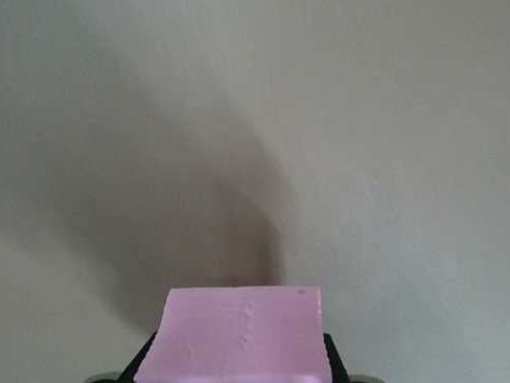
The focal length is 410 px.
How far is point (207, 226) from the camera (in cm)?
19.5
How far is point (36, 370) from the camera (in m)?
0.210
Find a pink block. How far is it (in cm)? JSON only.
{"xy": [234, 376], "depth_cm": 11.8}
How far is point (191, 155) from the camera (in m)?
0.185
